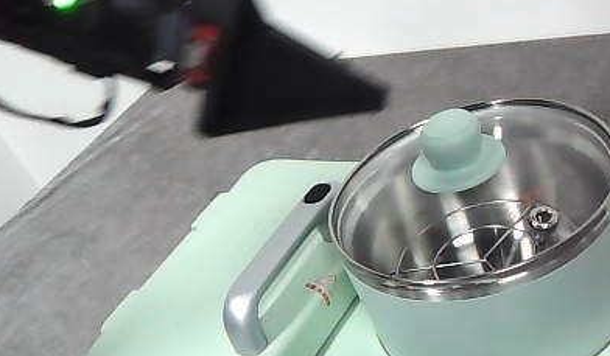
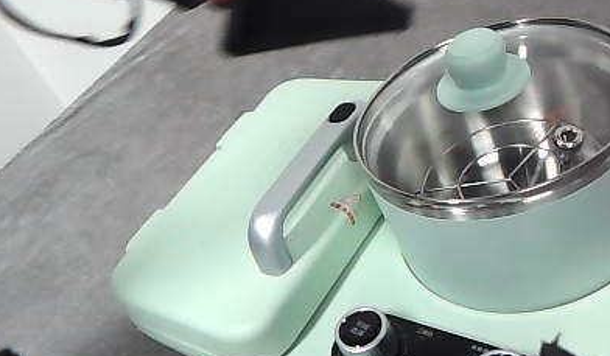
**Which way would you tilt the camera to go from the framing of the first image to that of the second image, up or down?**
down

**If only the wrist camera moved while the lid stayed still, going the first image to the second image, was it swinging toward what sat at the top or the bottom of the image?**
the bottom

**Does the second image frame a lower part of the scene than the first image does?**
yes

